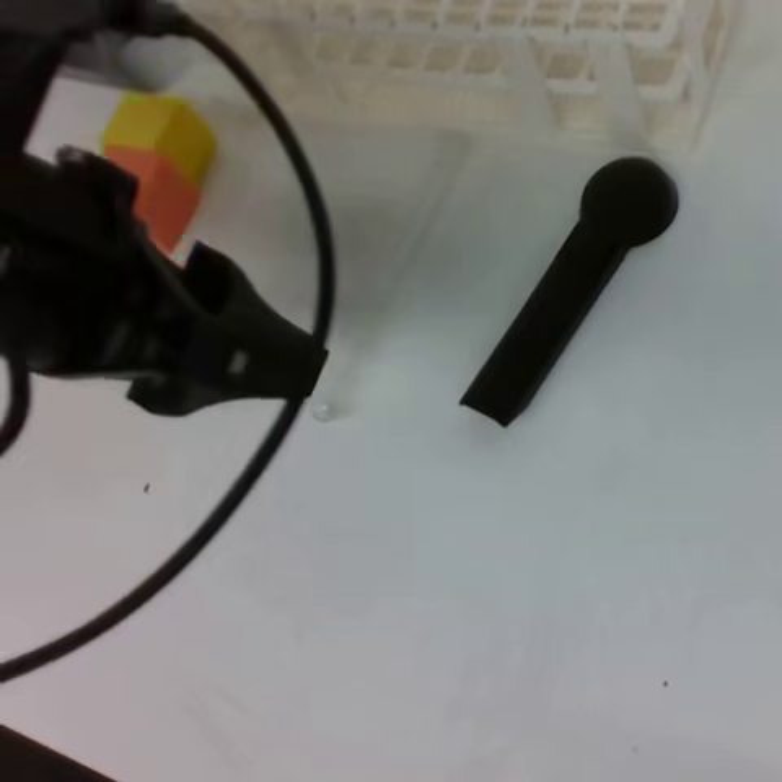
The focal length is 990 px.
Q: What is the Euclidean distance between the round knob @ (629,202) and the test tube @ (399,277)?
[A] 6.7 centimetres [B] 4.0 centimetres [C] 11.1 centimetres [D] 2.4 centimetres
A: C
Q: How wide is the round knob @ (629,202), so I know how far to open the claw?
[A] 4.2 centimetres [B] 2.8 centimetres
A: A
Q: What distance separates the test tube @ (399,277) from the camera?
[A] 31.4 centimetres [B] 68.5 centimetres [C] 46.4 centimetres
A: C
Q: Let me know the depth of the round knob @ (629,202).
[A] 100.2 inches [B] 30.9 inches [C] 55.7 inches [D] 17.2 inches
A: D
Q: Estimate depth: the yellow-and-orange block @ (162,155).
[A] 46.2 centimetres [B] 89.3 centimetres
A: A
